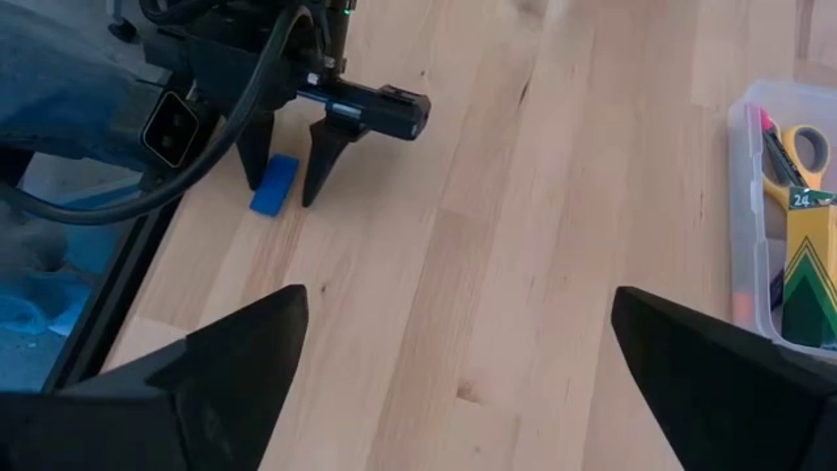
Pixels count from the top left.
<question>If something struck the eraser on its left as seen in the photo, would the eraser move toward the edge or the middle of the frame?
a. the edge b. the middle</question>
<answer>b.</answer>
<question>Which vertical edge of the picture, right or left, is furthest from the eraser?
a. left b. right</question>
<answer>b.</answer>
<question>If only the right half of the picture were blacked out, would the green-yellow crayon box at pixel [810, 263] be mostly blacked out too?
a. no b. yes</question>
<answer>b.</answer>
